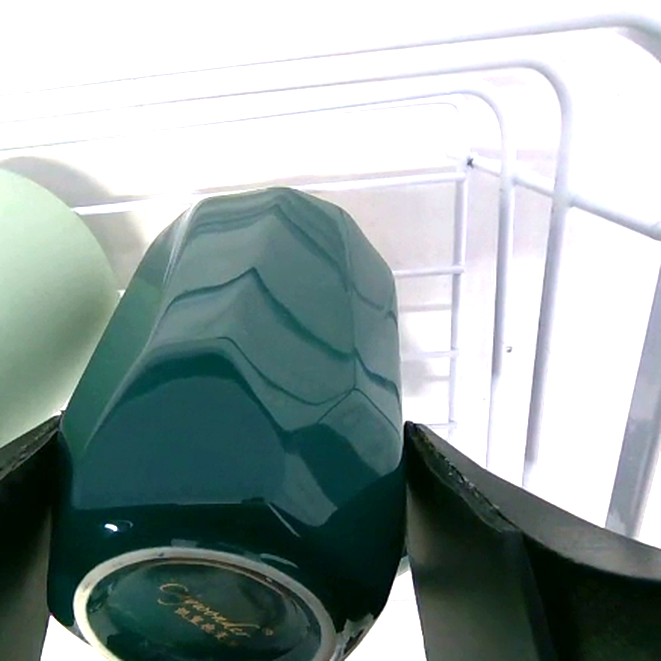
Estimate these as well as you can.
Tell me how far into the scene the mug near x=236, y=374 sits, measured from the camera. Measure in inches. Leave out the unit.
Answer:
4.1
